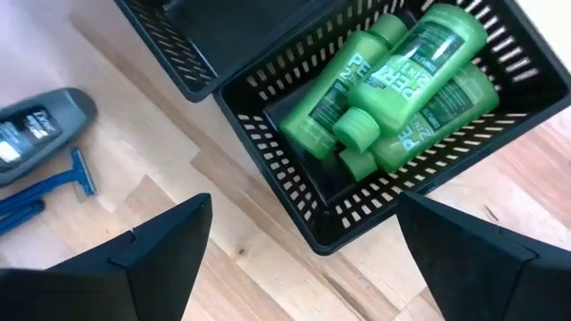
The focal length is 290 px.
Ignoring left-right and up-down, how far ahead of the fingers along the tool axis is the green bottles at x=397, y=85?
58 millimetres
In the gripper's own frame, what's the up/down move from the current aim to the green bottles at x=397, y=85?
Up: 40 millimetres
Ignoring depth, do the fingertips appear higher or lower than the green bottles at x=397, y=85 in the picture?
Lower
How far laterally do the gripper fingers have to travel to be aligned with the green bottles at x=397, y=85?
Right: 48 millimetres
